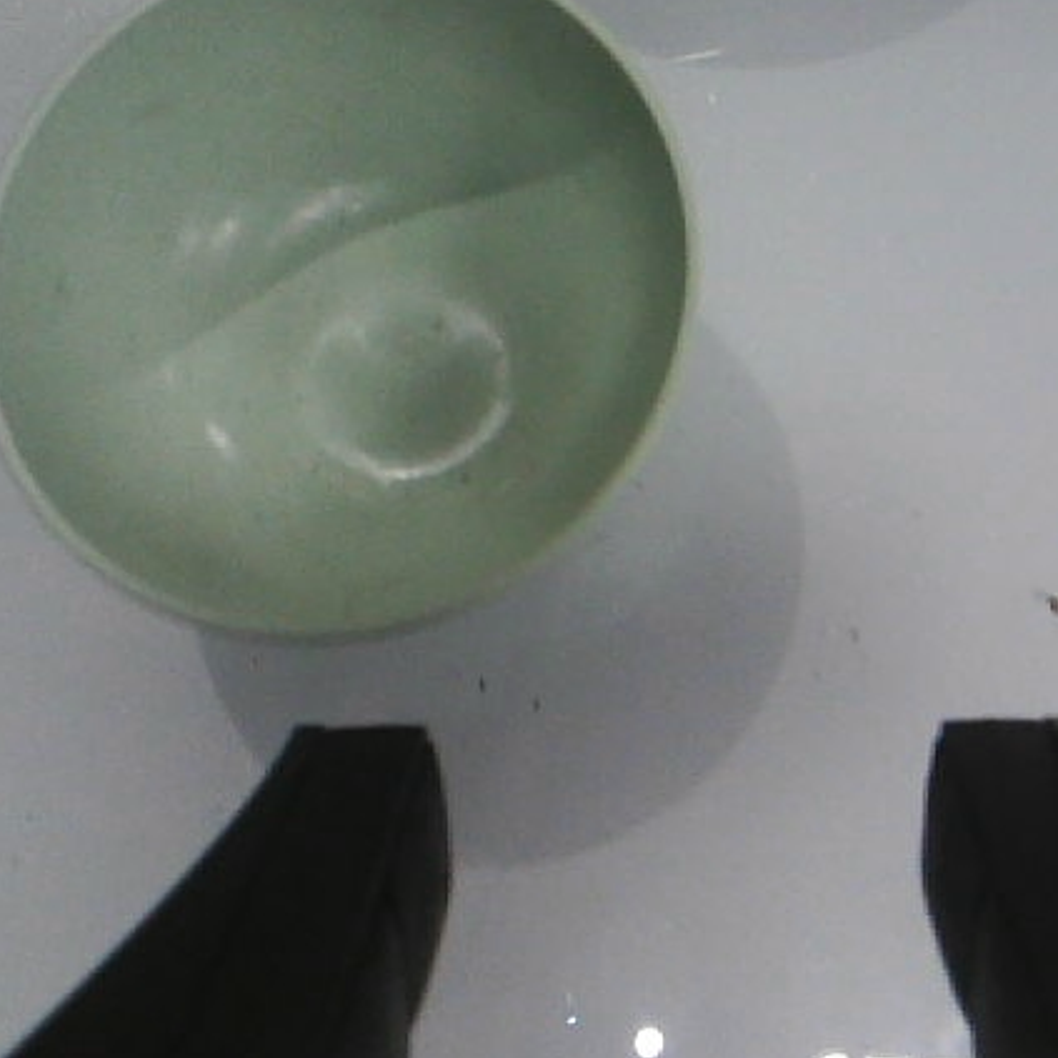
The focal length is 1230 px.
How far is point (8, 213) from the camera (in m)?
0.242
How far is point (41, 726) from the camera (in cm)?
27.2
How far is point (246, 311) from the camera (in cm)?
29.4
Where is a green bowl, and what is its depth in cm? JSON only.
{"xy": [333, 268], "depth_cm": 29.6}
